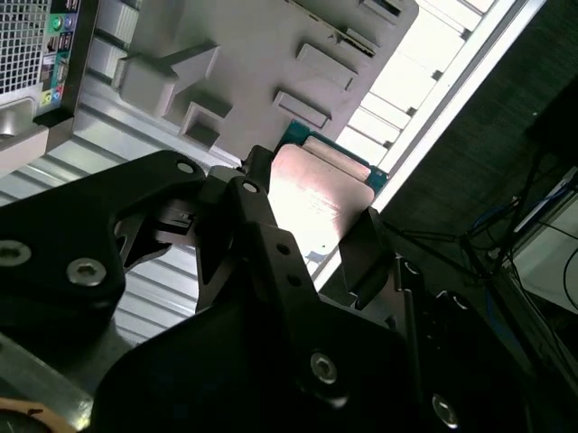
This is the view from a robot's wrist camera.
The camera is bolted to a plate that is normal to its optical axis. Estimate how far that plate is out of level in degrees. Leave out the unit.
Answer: 32
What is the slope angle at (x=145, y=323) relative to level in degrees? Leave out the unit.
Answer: 0
